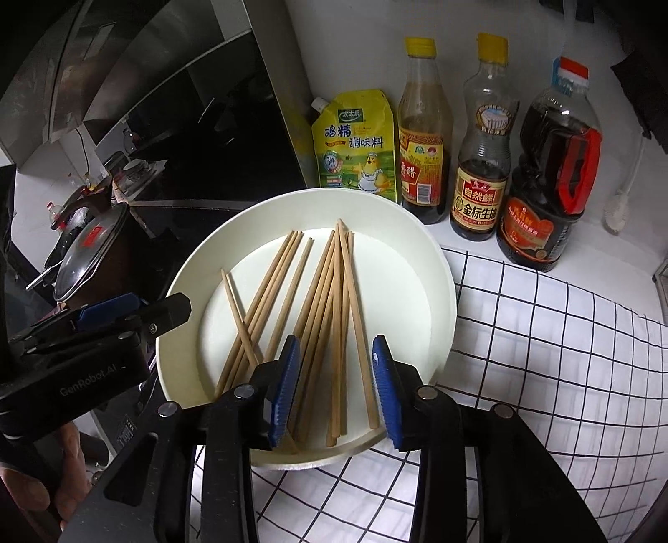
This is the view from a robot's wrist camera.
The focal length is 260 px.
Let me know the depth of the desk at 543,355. 199 mm
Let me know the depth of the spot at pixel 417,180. 279 mm
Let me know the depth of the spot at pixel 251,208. 297 mm
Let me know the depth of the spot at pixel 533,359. 201 mm
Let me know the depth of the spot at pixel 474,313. 247 mm
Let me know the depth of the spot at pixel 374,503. 163 mm
